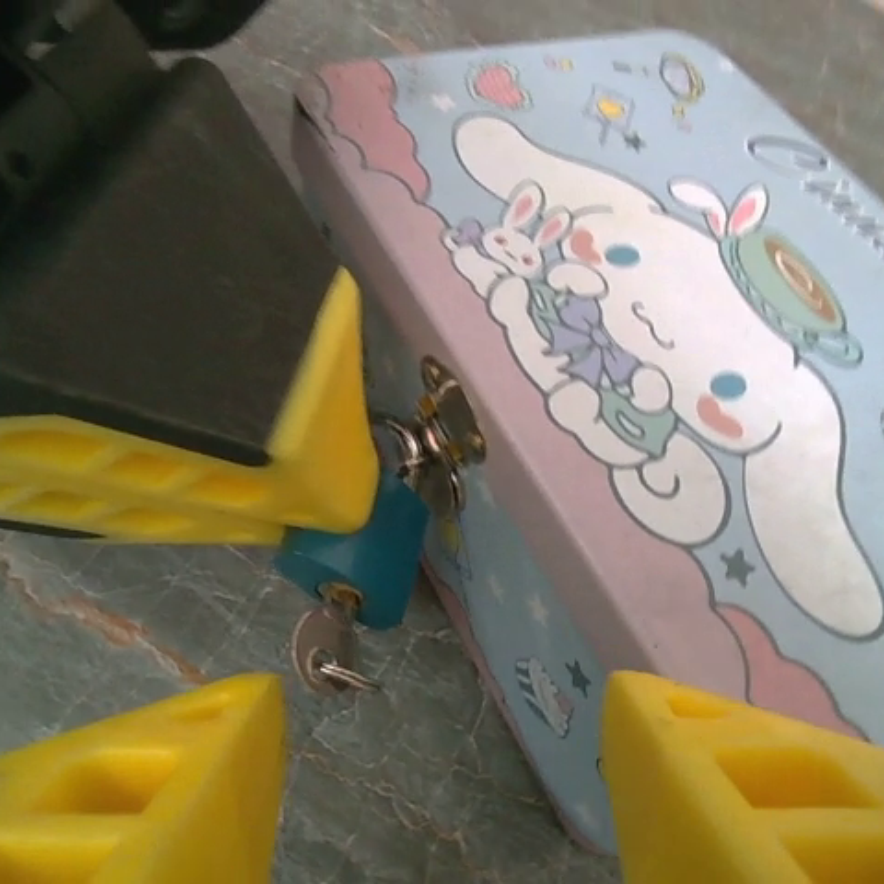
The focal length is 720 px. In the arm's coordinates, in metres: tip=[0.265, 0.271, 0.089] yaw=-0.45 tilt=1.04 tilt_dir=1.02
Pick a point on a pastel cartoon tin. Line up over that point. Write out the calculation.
Pastel cartoon tin: at (676, 369)
Going straight down, the gripper lands at: (383, 786)
Gap right in the image: about 0.043 m
Gap up in the image: about 0.062 m
Image right, in the arm's axes = (cos(yaw), sin(yaw)) = (cos(-0.45), sin(-0.45)) = (0.900, -0.435)
Image up, in the arm's axes = (-sin(yaw), cos(yaw)) = (0.435, 0.900)
Move = gap right * image right + gap up * image up = 0.043 * (0.900, -0.435) + 0.062 * (0.435, 0.900) = (0.066, 0.037) m
New position = tip + move = (0.265, 0.271) + (0.066, 0.037) = (0.331, 0.308) m
Distance to move = sqrt(0.066^2 + 0.037^2) = 0.076 m
Lined up to begin with (within 0.02 m)? 0.076 >= 0.02, so no
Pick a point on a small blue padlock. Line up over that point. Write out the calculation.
Small blue padlock: at (354, 562)
Going straight down, the gripper lands at: (383, 786)
Gap right in the image: about -0.013 m
Gap up in the image: about 0.025 m
Image right, in the arm's axes = (cos(yaw), sin(yaw)) = (cos(-0.45), sin(-0.45)) = (0.900, -0.435)
Image up, in the arm's axes = (-sin(yaw), cos(yaw)) = (0.435, 0.900)
Move = gap right * image right + gap up * image up = -0.013 * (0.900, -0.435) + 0.025 * (0.435, 0.900) = (-0.001, 0.028) m
New position = tip + move = (0.265, 0.271) + (-0.001, 0.028) = (0.264, 0.299) m
Distance to move = sqrt((-0.001)^2 + 0.028^2) = 0.028 m
Lined up to begin with (within 0.02 m)? 0.028 >= 0.02, so no
